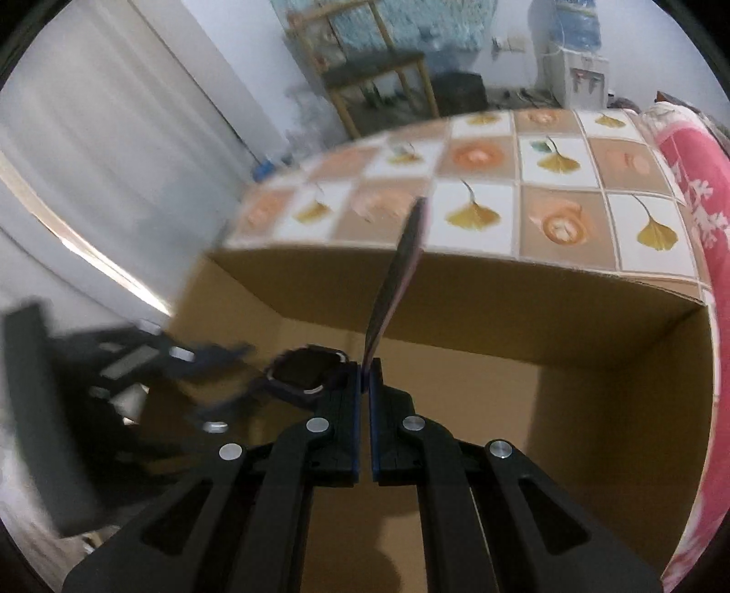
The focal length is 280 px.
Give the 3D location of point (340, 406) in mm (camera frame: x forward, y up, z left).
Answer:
(92, -36, 7)

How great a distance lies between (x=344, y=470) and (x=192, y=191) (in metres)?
1.474

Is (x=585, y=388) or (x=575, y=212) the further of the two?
(x=575, y=212)

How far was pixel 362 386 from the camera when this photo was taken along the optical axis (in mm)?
113

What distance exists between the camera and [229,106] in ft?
3.631

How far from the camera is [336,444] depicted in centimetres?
7.5

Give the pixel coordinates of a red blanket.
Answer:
(698, 192)

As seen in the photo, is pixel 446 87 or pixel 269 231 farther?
pixel 446 87

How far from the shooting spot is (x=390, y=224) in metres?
0.276

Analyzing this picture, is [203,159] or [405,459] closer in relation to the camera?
[405,459]

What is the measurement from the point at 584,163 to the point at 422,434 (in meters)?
0.328

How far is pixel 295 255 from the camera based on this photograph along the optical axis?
0.146 metres

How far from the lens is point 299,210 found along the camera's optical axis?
0.349 meters

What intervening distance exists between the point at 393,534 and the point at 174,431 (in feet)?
0.587

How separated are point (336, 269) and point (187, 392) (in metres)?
0.150

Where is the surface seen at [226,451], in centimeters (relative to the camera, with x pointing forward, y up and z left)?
(6.5, -4.3, 3.9)

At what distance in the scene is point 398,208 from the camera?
0.283m

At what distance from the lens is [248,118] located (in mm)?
1178
